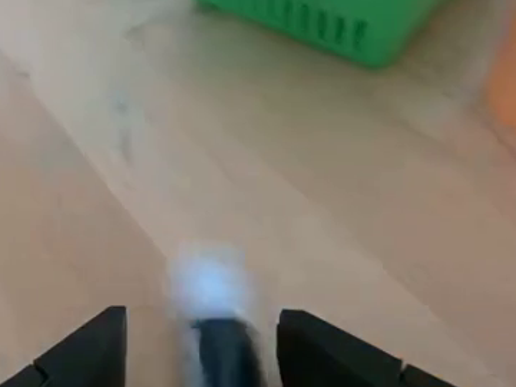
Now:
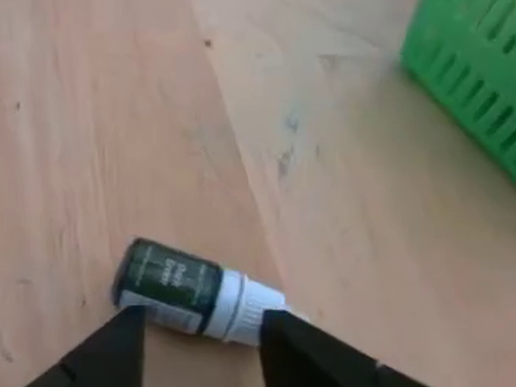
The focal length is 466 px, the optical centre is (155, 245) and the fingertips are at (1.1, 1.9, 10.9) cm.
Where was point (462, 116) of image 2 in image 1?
[261, 19]
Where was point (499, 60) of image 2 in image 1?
out of view
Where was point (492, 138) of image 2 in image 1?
[292, 25]
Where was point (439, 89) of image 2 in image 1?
[233, 5]
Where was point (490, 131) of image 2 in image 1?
[287, 20]
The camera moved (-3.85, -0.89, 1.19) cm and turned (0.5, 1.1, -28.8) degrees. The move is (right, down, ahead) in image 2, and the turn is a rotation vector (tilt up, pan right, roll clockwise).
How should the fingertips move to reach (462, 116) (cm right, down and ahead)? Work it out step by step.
Same point in image 1: (261, 19)
Lens distortion: small
Corrected for the turn = (261, 19) rotated by (-0.5, -1.1, 28.8) degrees = (345, 101)
Shift in x = 345 - 462 = -117 px
Pixels from centre = 345 - 155 = 190 px
Depth = (focal length · move right - pixels from centre · move ahead) / shift = (466 · (-3.85) - 190 · 1.19) / (-117) = (-1794.1 - 226.1) / (-117) = -2020.2 / (-117) = 17.3 cm
Right of the camera = (x - centre x) · depth / focal length = (462 - 155) · 17.3 / 466 = 11.4 cm
Down from the camera = (y - centre y) · depth / focal length = (116 - 245) · 17.3 / 466 = -4.8 cm
From the fingertips = (right, down, depth) - fingertips = (11.4, -4.8, 17.3) - (1.1, 1.9, 10.9) = (10.3, -6.7, 6.4) cm
Between the fingers? no
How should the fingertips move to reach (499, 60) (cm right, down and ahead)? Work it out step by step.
Same point in image 1: out of view, so can't triangulate
Depth ≈ 15.0 cm
Right of the camera = (x - centre x) · depth / focal length = (499 - 155) · 15.0 / 466 = 11.1 cm
Down from the camera = (y - centre y) · depth / focal length = (60 - 245) · 15.0 / 466 = -6.0 cm
From the fingertips = (right, down, depth) - fingertips = (11.1, -6.0, 15.0) - (1.1, 1.9, 10.9) = (10.0, -7.9, 4.1) cm
Between the fingers? no
